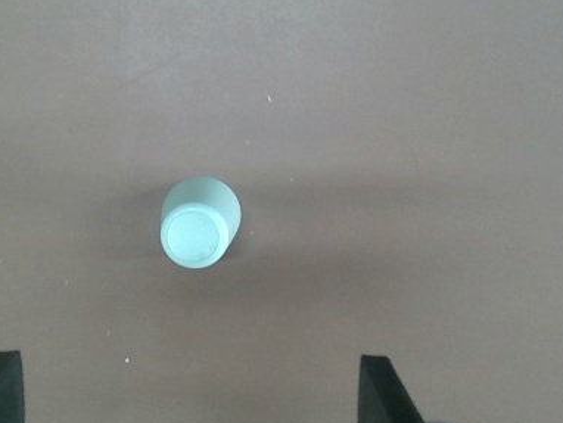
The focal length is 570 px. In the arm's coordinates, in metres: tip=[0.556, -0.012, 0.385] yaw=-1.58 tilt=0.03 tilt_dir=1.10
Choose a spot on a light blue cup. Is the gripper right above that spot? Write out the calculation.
Light blue cup: pixel (199, 207)
Spot straight below the gripper: (230, 182)
Error right in the picture ≈ -0.023 m
Error up in the picture ≈ -0.008 m
Picture right, in the arm's axes = (cos(yaw), sin(yaw)) = (cos(-1.58), sin(-1.58)) = (-0.009, -1.000)
Picture up, in the arm's axes = (-sin(yaw), cos(yaw)) = (1.000, -0.009)
Move = error right × picture right + error up × picture up = -0.023 × (-0.009, -1.000) + (-0.008) × (1.000, -0.009) = (-0.008, 0.023) m
Target = tip + move = (0.556, -0.012) + (-0.008, 0.023) = (0.548, 0.011) m
Distance to move = √((-0.008)² + 0.023²) = 0.024 m
Lined up (within 0.02 m)? 0.024 ≥ 0.02, so no
